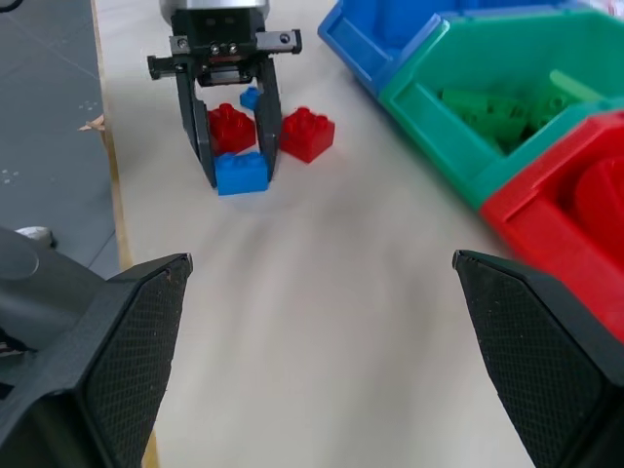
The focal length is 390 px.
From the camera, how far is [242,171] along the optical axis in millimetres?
230

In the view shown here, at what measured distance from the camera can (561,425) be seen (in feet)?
0.208

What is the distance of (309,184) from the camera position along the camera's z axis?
0.251 m

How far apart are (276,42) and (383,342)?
183 millimetres

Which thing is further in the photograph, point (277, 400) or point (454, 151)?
point (454, 151)

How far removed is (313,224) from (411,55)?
0.449 ft

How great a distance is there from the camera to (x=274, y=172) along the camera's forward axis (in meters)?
0.256

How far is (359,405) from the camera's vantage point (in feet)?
0.530

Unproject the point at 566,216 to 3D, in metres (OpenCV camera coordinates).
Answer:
(0.124, -0.007, 0.182)

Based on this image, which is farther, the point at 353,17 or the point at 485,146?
the point at 353,17

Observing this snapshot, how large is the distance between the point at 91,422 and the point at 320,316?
140 mm

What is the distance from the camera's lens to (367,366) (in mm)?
173

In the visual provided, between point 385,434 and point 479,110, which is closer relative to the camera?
point 385,434

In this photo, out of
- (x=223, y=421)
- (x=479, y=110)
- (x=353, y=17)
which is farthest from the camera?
(x=353, y=17)

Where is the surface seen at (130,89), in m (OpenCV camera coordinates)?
(-0.144, -0.117, 0.313)

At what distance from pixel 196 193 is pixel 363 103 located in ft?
0.523

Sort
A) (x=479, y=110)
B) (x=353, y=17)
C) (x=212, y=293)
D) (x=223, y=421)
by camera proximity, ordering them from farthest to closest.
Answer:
(x=353, y=17)
(x=479, y=110)
(x=212, y=293)
(x=223, y=421)

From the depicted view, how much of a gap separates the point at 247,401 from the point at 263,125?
16.3 cm

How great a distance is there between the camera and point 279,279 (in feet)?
0.664

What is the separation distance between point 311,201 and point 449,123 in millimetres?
95

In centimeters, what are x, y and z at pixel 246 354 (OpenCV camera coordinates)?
(-2.7, 5.5, 17.4)

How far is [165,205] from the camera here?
231mm

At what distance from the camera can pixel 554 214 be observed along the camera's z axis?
0.181m
